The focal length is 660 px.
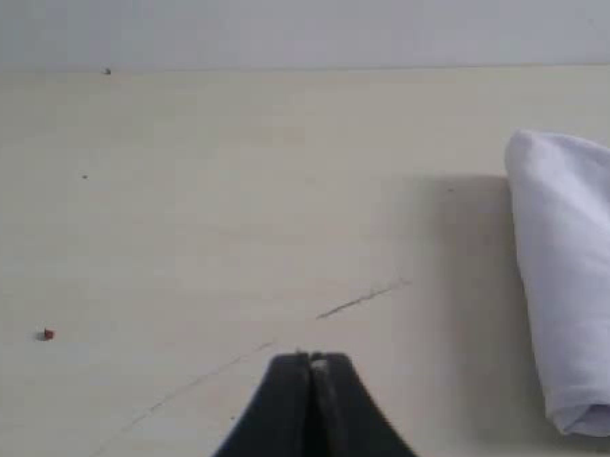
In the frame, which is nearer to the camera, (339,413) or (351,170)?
(339,413)

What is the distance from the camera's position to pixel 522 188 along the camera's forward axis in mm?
405

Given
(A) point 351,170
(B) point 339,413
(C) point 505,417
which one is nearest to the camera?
(B) point 339,413

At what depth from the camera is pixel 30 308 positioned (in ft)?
1.278

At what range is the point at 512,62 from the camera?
2.138 feet

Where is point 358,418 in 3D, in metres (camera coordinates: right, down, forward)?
(0.007, 0.026, 0.091)

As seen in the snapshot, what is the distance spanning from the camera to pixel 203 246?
1.418 feet

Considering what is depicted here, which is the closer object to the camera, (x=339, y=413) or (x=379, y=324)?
(x=339, y=413)

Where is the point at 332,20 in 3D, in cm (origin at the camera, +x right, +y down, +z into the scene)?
(2.6, -19.7, 63.1)

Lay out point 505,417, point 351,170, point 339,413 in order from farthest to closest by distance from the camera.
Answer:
point 351,170, point 505,417, point 339,413

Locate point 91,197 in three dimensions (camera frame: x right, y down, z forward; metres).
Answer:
(-0.156, -0.023, 0.484)

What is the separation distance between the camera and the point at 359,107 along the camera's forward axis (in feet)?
1.939

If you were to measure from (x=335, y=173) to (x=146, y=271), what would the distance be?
0.165m

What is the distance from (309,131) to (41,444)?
33.0 cm

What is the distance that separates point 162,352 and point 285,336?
2.62 inches

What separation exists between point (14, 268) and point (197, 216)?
0.396 ft

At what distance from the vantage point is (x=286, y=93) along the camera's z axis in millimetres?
620

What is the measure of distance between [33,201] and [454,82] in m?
0.385

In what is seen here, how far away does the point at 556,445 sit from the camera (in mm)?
303

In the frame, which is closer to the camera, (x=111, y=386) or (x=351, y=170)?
(x=111, y=386)

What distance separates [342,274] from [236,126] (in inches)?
8.56

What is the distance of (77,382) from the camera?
343mm

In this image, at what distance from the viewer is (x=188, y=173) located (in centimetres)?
50.8
